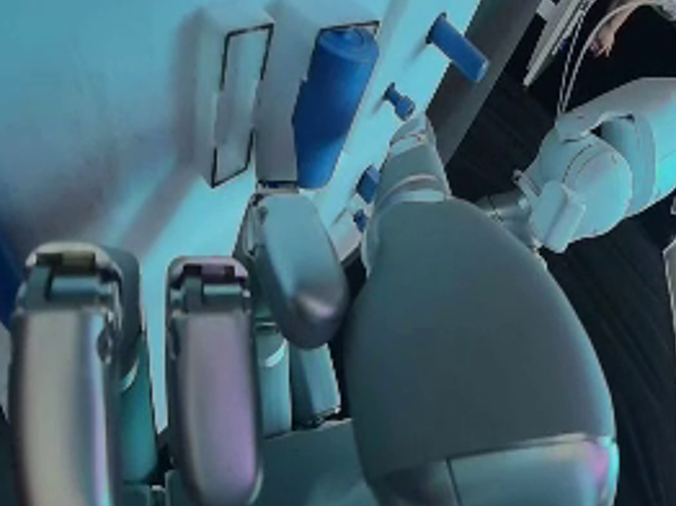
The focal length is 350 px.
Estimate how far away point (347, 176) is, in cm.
27.3
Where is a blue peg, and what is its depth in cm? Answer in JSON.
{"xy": [334, 99], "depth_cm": 13.0}
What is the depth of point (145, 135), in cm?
10.4
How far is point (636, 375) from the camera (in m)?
1.261
